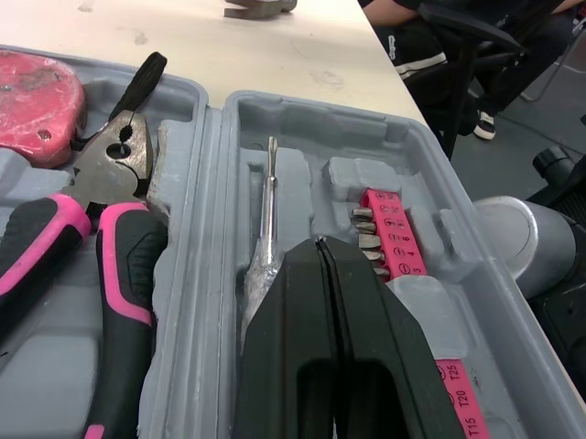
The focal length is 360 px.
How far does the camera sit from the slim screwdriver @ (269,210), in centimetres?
about 13.9 centimetres
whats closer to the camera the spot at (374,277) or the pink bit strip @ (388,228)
the spot at (374,277)
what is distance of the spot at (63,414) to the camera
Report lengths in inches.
about 3.6 inches
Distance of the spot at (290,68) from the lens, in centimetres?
about 26.3 centimetres
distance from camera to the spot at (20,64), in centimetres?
about 15.7 centimetres
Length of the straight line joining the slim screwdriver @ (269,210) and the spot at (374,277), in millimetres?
about 72 millimetres
